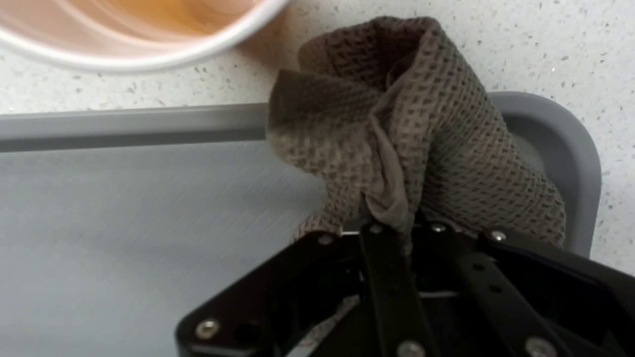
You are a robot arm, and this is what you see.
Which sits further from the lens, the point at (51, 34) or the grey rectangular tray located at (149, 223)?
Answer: The grey rectangular tray located at (149, 223).
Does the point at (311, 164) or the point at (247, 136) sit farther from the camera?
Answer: The point at (247, 136).
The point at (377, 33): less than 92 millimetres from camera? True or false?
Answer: False.
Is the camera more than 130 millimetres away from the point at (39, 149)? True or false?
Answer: True.
